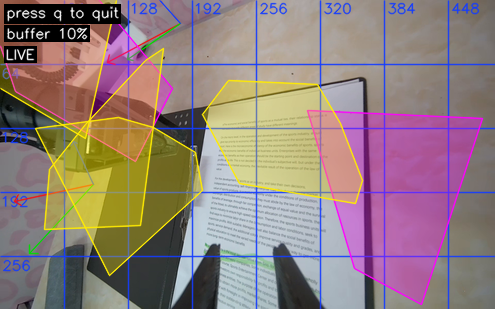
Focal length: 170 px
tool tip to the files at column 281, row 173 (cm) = 13
